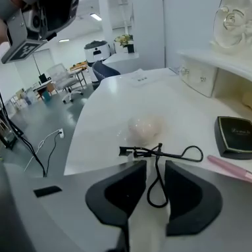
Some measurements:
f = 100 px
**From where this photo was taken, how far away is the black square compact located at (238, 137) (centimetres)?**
I'd say 7.6 centimetres.

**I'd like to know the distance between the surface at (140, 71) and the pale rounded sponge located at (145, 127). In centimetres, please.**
34.1 centimetres or so.

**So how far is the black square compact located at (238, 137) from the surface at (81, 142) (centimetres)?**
That's roughly 23.8 centimetres.

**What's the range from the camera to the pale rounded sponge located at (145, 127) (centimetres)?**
Around 14.0 centimetres.

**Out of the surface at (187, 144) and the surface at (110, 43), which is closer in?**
The surface at (187, 144) is nearer.

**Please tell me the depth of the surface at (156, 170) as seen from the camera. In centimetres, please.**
11.1 centimetres from the camera.

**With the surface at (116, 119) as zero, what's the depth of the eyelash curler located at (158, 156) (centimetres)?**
Something like -7.5 centimetres.

